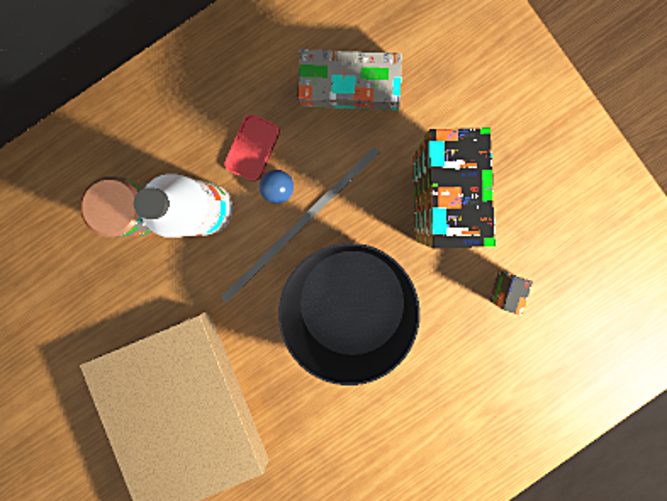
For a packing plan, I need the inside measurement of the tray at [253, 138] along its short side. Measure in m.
0.043

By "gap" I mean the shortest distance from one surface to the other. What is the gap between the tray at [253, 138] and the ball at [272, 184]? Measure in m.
0.008

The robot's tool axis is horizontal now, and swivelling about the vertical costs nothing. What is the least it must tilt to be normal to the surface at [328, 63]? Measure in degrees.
90

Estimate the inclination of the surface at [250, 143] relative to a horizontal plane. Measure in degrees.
0

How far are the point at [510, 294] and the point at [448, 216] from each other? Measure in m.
0.190

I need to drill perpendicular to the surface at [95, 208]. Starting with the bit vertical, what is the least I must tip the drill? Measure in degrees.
0

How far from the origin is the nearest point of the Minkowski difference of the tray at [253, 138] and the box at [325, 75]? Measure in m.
0.041

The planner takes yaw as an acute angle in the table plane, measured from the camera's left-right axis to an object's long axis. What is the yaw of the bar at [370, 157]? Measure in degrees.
45

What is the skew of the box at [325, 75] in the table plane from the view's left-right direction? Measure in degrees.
2

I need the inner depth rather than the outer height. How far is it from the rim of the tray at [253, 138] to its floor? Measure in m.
0.008

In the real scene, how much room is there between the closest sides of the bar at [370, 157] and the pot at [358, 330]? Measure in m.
0.044

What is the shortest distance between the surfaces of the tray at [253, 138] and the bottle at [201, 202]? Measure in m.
0.023

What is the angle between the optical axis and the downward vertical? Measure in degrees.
4

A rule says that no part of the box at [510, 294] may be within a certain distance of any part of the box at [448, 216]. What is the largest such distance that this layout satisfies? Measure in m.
0.061

